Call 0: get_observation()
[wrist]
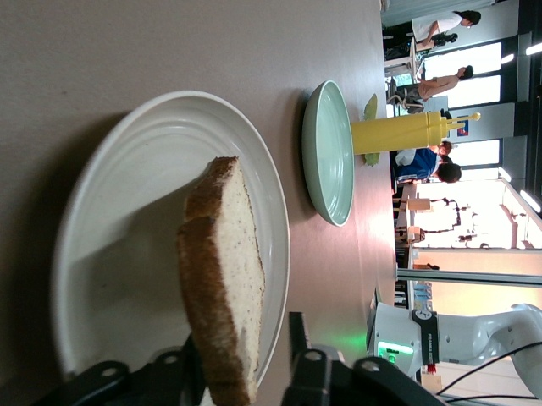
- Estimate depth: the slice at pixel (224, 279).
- approximately 98 mm
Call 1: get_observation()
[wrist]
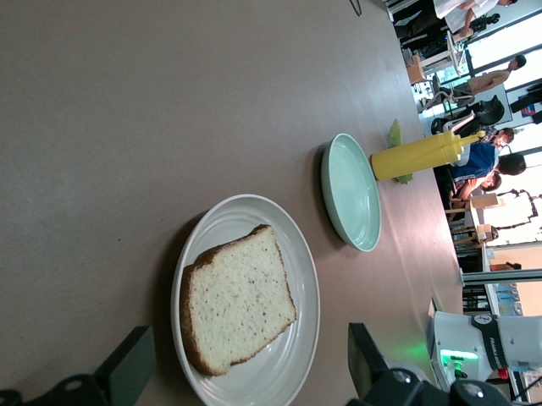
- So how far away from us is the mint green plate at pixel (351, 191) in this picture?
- approximately 583 mm
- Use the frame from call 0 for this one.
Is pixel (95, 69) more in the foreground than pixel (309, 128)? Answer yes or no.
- yes
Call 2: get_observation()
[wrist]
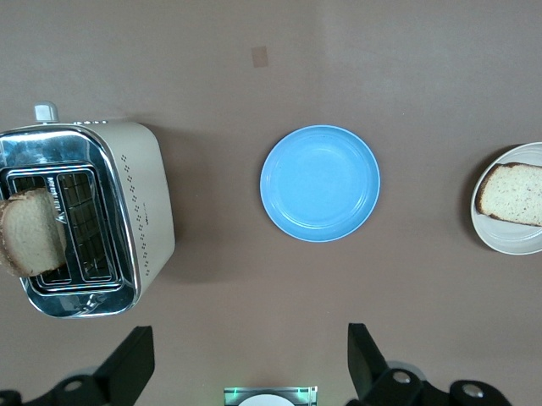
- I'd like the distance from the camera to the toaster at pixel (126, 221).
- approximately 401 mm
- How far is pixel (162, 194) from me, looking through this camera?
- approximately 522 mm
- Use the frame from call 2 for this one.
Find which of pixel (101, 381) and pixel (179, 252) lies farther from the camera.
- pixel (179, 252)
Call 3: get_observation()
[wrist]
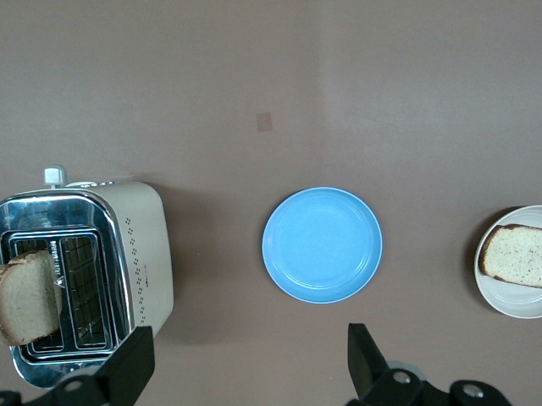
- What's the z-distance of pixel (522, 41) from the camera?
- approximately 522 mm
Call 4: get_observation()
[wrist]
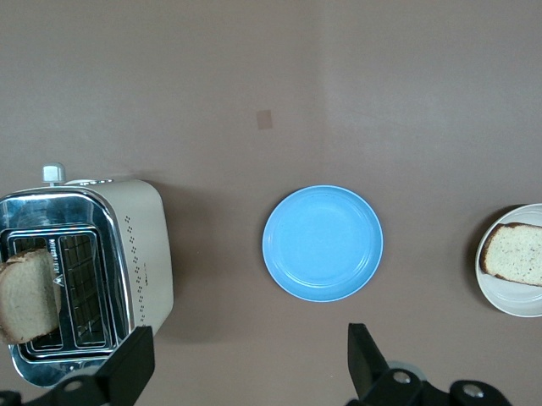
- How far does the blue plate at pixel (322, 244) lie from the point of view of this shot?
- approximately 558 mm
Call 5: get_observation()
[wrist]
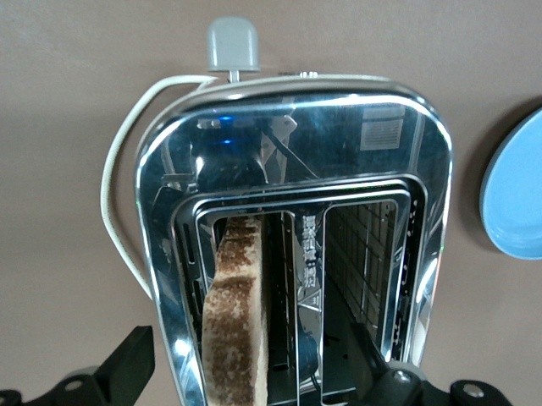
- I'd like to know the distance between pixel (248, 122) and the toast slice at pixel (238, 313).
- approximately 76 mm
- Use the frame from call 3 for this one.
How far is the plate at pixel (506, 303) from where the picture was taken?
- approximately 571 mm
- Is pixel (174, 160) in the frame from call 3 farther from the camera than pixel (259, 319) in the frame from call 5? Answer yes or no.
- yes
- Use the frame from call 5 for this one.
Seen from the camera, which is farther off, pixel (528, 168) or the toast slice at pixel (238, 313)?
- pixel (528, 168)
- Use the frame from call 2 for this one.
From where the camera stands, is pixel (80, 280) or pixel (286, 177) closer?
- pixel (80, 280)
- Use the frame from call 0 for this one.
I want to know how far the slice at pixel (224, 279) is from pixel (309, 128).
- approximately 310 mm
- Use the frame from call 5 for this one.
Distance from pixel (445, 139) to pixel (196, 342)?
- approximately 157 mm
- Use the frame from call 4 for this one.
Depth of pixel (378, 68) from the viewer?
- approximately 523 mm
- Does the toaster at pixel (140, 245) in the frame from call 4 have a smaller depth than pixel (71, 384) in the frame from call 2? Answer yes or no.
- no
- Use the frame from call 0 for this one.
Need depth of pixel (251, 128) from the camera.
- approximately 234 mm
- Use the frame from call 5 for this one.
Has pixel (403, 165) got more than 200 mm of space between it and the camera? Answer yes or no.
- no
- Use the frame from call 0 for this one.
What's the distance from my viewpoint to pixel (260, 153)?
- approximately 254 mm
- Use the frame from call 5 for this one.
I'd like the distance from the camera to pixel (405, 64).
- approximately 313 mm
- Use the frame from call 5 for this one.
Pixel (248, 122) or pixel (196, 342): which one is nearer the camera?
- pixel (248, 122)
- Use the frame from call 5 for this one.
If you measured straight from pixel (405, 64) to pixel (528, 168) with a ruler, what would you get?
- approximately 194 mm
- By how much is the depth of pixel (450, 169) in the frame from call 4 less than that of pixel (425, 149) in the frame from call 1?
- 111 mm
